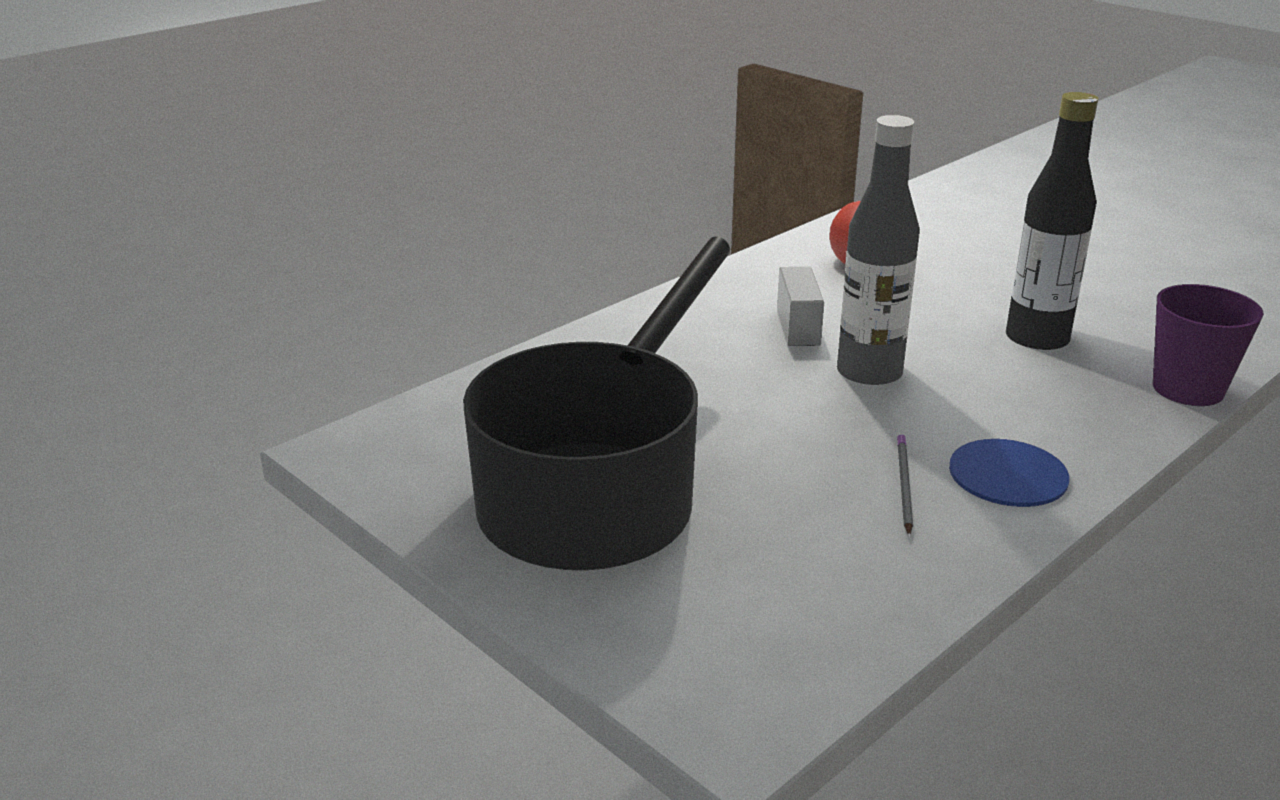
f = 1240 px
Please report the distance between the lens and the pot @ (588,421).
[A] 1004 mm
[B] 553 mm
[A]
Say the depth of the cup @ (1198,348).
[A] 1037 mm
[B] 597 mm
[A]
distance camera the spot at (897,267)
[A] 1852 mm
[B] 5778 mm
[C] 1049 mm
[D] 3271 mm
[C]
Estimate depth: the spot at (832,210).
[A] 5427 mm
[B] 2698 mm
[B]
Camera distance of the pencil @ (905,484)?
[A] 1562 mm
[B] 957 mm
[B]
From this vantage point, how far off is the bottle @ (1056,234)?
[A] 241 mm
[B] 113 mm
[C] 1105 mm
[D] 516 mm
[C]
